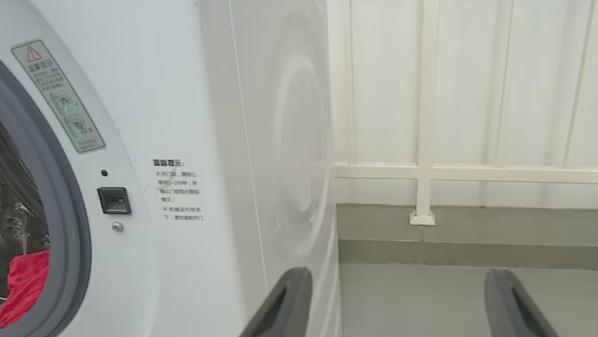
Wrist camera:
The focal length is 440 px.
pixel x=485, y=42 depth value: 1257 mm
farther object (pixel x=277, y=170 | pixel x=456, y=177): pixel x=456, y=177
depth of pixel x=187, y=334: 374 mm
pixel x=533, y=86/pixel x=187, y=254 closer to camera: pixel x=187, y=254
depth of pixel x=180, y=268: 356 mm
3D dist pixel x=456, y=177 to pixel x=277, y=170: 923 mm
